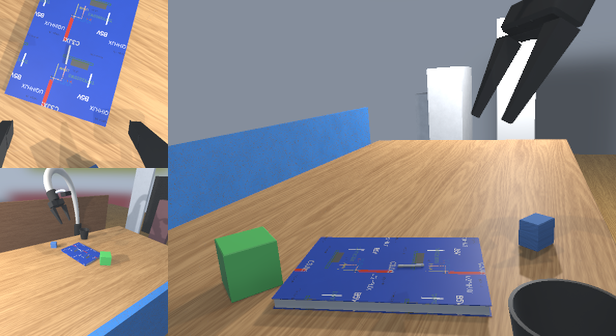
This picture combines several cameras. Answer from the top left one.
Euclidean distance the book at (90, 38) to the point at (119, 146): 178 millimeters.
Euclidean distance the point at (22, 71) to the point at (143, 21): 228 millimeters.
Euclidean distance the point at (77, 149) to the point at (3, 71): 173 millimeters.
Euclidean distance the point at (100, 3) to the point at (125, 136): 223 millimeters.
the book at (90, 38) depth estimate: 352 millimeters.
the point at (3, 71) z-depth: 341 millimeters.
